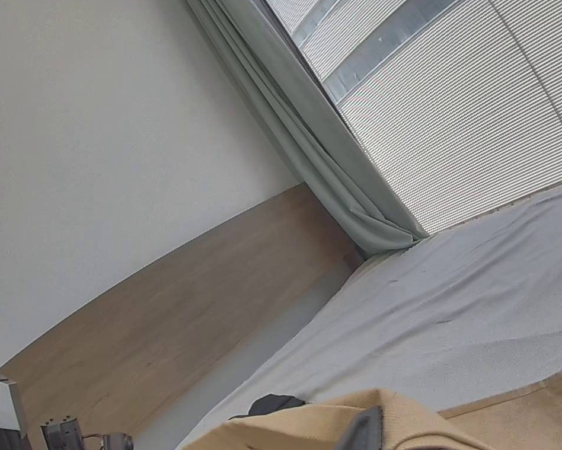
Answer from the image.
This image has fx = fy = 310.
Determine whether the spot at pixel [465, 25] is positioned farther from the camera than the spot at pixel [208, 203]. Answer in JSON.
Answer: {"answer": false}
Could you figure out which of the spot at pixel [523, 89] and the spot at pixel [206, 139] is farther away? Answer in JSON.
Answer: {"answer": "spot at pixel [206, 139]"}
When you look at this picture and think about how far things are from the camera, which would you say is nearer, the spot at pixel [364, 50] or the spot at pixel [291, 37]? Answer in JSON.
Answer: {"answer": "spot at pixel [364, 50]"}
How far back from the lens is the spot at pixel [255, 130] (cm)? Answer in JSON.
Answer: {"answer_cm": 149}
